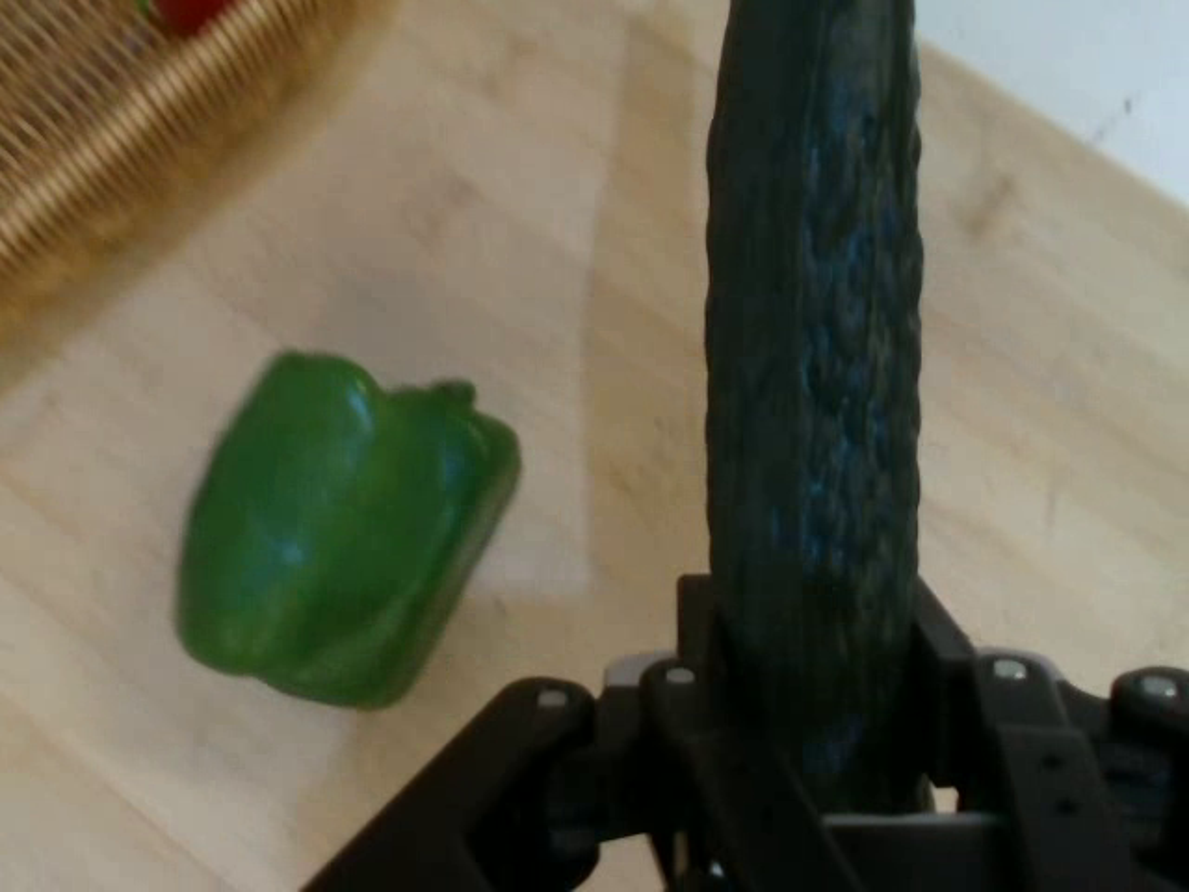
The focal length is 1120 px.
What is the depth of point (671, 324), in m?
0.32
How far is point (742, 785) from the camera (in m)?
0.11
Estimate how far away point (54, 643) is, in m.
0.30
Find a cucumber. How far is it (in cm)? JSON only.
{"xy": [816, 372], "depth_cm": 14.3}
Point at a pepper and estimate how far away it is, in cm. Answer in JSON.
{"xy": [333, 530], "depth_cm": 25.2}
